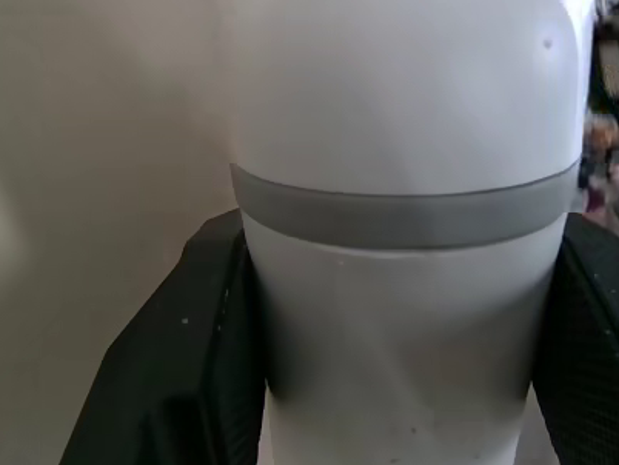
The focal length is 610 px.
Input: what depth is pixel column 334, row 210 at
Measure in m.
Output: 0.063 m.
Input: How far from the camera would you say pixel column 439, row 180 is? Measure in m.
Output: 0.061 m.
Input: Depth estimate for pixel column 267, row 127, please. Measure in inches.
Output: 2.6 in.
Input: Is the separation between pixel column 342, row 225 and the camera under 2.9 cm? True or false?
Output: False.
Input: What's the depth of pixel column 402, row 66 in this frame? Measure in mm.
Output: 59 mm.
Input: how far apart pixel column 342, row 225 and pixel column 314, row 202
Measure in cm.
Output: 0.4 cm.
